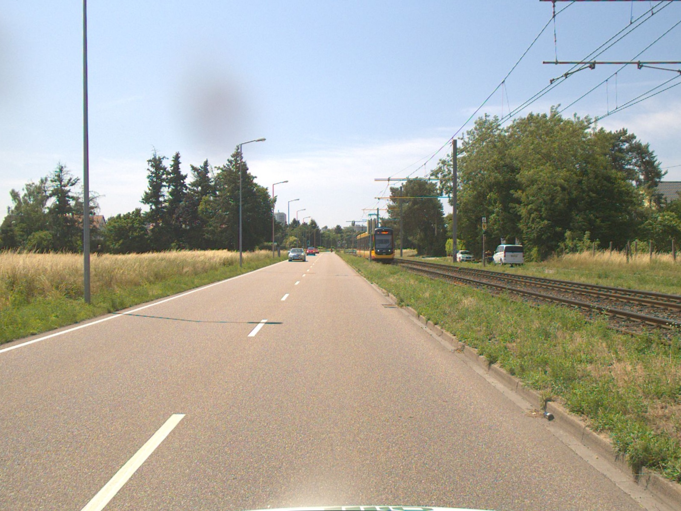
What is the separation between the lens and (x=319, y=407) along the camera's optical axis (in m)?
6.70

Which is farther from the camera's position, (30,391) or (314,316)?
(314,316)

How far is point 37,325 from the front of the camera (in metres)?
13.0

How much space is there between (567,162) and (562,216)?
447 centimetres

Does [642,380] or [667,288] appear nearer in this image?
[642,380]

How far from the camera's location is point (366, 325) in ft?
47.1

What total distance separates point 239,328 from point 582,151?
4868 cm

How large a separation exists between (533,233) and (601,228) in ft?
17.8

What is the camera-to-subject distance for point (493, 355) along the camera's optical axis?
901cm

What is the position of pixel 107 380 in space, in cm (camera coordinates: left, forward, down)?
(272, 803, 139)

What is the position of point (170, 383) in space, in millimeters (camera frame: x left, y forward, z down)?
(1945, 7866, 1392)

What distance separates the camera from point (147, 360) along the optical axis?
951 cm

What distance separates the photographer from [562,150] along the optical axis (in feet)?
183

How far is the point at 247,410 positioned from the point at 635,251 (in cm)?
4209

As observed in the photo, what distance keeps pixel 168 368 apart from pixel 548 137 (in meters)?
55.0

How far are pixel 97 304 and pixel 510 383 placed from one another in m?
12.4

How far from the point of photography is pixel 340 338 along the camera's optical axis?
39.6 ft

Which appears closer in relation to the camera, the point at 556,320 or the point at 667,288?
the point at 556,320

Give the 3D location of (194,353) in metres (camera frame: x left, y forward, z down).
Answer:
(2.17, 10.23, 1.39)

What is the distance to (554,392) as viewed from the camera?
672cm

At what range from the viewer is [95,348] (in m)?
10.6

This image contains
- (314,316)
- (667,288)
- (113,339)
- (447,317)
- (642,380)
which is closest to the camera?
(642,380)

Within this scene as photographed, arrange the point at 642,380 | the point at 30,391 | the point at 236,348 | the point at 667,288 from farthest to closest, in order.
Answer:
the point at 667,288
the point at 236,348
the point at 30,391
the point at 642,380
